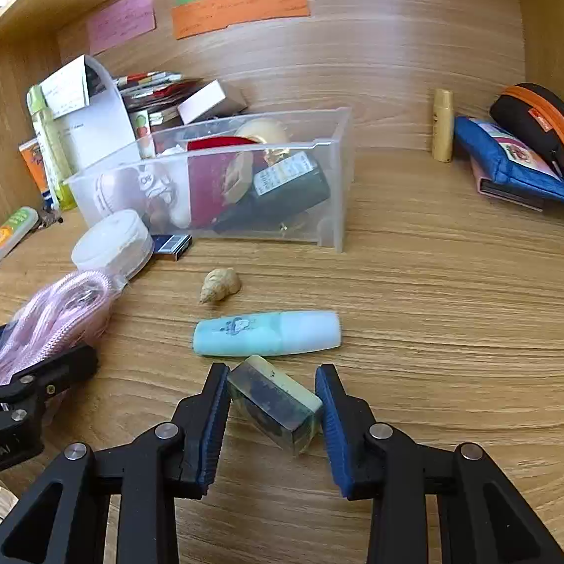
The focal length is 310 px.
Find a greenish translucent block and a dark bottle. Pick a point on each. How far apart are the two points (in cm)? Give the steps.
Greenish translucent block: at (276, 405), depth ≈ 10.0 cm
Dark bottle: at (276, 192), depth ≈ 19.3 cm
Gap across the image ≈ 10.6 cm
Depth gap = 19.3 - 10.0 = 9.3 cm
Straight-line distance = √(gap across the image² + depth gap²) = √(10.6² + 9.3²) = 14.1 cm
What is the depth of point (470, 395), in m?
0.113
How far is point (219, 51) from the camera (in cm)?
34.3
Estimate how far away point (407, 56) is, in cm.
28.8
